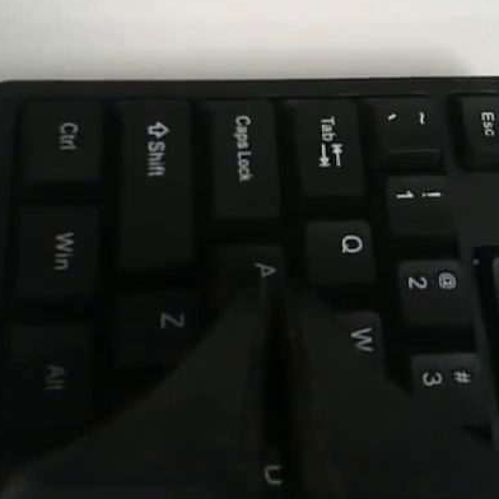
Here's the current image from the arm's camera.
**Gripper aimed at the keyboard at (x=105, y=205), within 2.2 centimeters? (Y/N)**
N

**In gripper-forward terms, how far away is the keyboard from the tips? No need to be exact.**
2 centimeters from the fingertips.

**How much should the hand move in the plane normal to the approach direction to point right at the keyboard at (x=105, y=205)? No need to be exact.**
You'd move 3 centimeters left and 2 centimeters up.

